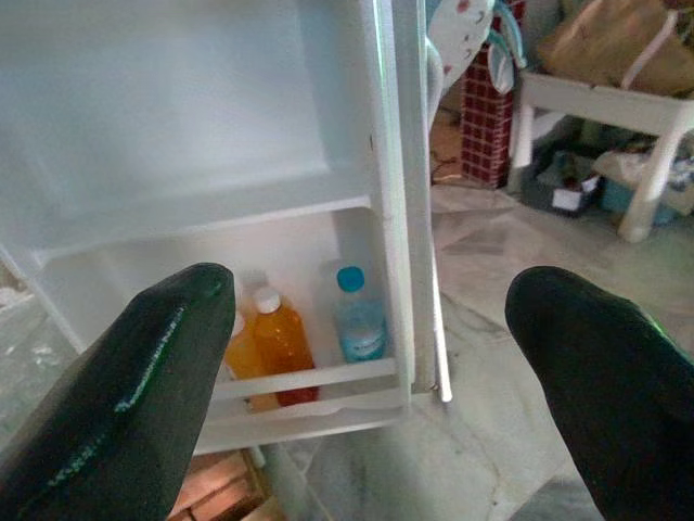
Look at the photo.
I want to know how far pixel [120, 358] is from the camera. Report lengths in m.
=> 0.063 m or so.
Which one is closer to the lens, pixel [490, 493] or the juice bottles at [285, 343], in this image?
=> Pretty sure it's the juice bottles at [285, 343].
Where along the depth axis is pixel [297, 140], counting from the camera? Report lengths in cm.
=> Roughly 44.0 cm from the viewpoint.
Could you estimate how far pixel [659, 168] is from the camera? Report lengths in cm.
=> I'd say 112.3 cm.
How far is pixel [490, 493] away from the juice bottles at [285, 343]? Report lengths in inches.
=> Straight line: 20.4 in.
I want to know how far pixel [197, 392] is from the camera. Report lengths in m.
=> Around 0.081 m.
